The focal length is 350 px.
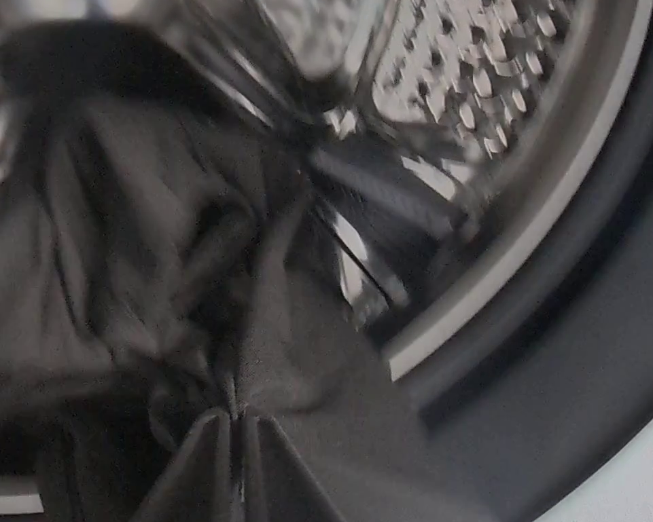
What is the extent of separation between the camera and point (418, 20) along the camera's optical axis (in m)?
0.24

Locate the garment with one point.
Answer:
[147, 249]

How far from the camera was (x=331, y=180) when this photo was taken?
0.861ft

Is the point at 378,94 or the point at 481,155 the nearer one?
the point at 481,155

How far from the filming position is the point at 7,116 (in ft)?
0.48

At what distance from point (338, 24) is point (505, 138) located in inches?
6.81

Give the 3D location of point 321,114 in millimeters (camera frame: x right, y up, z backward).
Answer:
(0, 128, -299)

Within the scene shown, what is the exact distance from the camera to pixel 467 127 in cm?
23.8

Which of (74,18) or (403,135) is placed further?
(403,135)

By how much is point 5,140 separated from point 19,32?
0.07 meters

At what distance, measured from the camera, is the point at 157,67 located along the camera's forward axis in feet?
0.60

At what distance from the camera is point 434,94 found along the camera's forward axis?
254mm

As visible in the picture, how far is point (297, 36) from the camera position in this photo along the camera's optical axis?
0.814 feet

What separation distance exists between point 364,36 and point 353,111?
0.224 feet

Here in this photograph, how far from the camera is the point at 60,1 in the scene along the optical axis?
0.386 feet

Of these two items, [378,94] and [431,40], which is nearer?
[431,40]

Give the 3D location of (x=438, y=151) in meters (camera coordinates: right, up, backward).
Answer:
(0.085, 0.078, -0.256)

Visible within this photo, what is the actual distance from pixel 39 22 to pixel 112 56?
4.7cm
